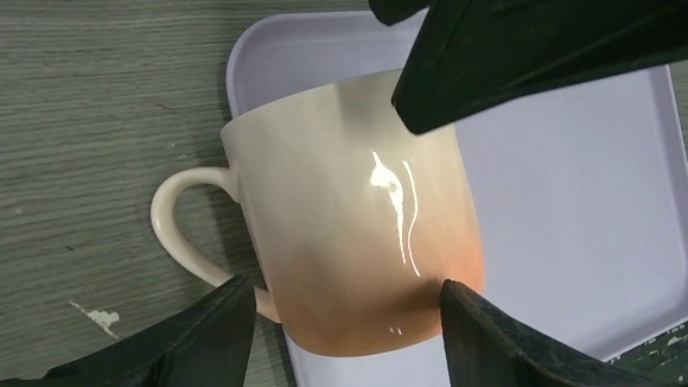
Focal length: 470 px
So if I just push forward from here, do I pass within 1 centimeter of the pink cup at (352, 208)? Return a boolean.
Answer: false
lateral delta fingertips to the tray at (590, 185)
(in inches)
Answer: right 6.2 inches
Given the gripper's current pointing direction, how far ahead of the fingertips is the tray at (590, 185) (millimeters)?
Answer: 134 millimeters
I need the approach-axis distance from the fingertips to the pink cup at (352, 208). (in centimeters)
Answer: 1.3 centimeters
